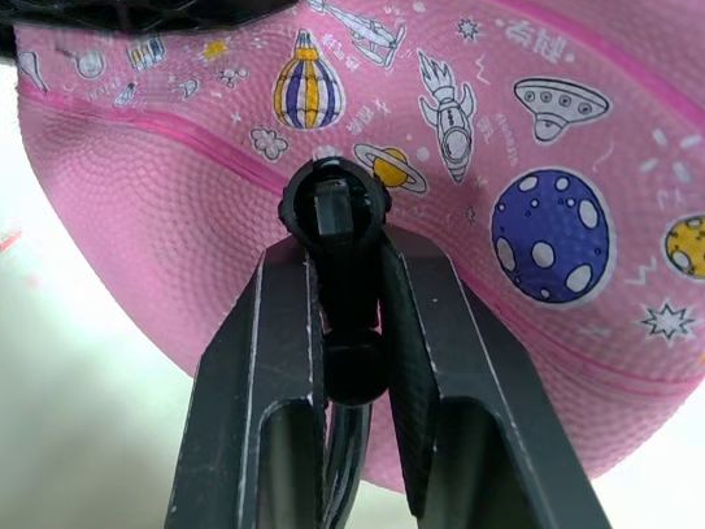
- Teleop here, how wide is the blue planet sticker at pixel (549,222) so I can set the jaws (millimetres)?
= 22
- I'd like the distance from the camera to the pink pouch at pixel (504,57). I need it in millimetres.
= 91
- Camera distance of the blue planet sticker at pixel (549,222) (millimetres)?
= 91
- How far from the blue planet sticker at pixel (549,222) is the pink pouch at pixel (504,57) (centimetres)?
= 3.1
